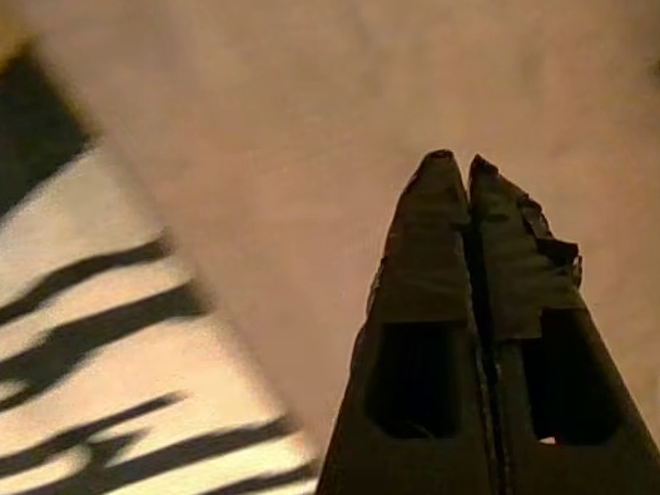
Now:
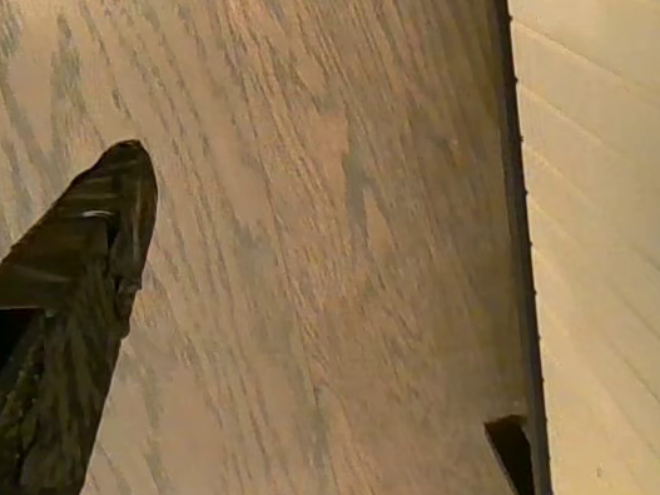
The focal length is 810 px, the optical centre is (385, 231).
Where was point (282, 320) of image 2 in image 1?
out of view
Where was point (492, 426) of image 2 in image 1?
out of view
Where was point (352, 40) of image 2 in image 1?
out of view
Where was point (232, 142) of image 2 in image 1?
out of view
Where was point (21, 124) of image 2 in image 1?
out of view
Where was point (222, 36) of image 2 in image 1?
out of view
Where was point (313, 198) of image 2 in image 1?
out of view
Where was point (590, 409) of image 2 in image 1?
out of view
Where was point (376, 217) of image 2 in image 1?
out of view
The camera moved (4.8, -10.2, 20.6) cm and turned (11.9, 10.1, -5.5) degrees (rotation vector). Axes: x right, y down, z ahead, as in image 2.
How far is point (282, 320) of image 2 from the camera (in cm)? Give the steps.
Match in image 1: out of view, so can't triangulate
Depth: about 43.2 cm
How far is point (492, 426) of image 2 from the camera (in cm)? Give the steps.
Match in image 1: out of view, so can't triangulate
Depth: about 49.0 cm
